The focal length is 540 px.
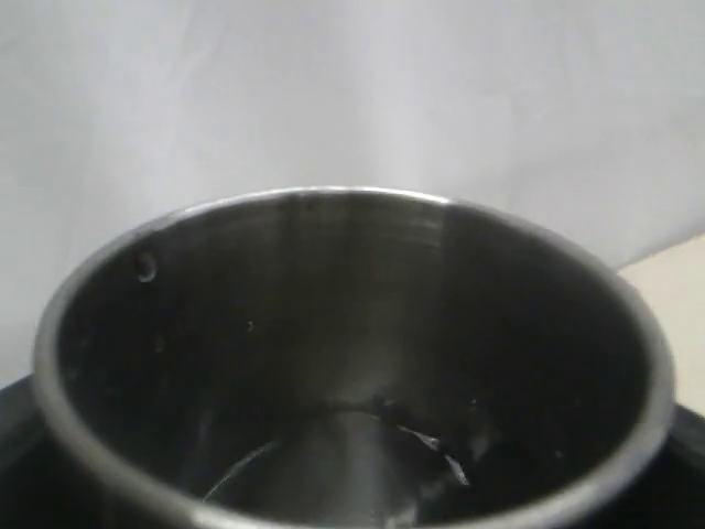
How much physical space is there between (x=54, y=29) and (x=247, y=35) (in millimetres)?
92

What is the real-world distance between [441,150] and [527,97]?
7.9cm

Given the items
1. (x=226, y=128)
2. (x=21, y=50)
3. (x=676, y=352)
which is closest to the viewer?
(x=21, y=50)

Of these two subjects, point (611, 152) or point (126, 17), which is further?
point (611, 152)

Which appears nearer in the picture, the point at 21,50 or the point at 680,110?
the point at 21,50

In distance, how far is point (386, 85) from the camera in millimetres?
345

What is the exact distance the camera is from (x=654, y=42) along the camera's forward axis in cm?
43.5

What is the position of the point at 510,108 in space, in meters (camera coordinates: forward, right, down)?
(0.396, 0.116, -0.095)

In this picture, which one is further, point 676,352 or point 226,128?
point 676,352

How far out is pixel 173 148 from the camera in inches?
11.68

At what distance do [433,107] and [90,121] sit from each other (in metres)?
0.210

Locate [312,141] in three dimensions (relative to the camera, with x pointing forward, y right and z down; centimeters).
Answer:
(33.4, -2.4, -6.0)

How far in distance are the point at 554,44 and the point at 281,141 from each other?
0.216 metres

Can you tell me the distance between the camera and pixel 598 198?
1.540ft

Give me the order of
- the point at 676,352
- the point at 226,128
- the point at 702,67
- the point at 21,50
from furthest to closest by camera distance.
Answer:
the point at 702,67
the point at 676,352
the point at 226,128
the point at 21,50

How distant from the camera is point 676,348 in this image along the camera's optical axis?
0.411m

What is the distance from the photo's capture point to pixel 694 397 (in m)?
0.367

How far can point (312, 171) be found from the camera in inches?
13.43

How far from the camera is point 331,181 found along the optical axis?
0.350 metres

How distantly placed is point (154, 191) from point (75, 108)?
2.20 inches

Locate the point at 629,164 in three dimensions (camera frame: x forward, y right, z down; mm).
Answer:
(472, 240, -64)

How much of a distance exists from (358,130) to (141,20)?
0.453 ft

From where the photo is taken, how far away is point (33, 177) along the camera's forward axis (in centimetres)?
27.0
